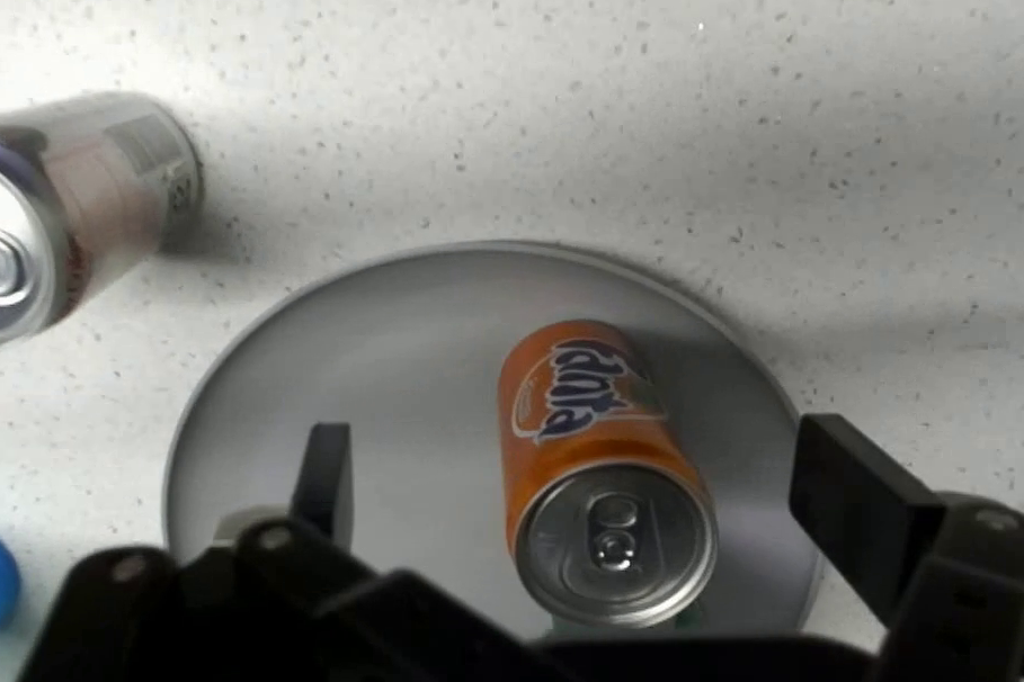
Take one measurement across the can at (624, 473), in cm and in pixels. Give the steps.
Real size ≈ 5.2 cm
Edges: (504, 480), (694, 469)
Size in pixels = √((694 − 504)² + (480 − 469)²) = 190 px
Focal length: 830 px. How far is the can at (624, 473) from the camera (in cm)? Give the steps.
Distance from the camera = focal length × real size ÷ size in pixels = 830 × 5.2 ÷ 190 = 22.7 cm
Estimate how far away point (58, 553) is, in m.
0.376
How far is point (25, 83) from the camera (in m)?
0.292
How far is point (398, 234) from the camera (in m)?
0.303
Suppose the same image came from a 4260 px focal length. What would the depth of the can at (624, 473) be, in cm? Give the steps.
Distance from the camera = focal length × real size ÷ size in pixels = 4260 × 5.2 ÷ 190 = 116.6 cm
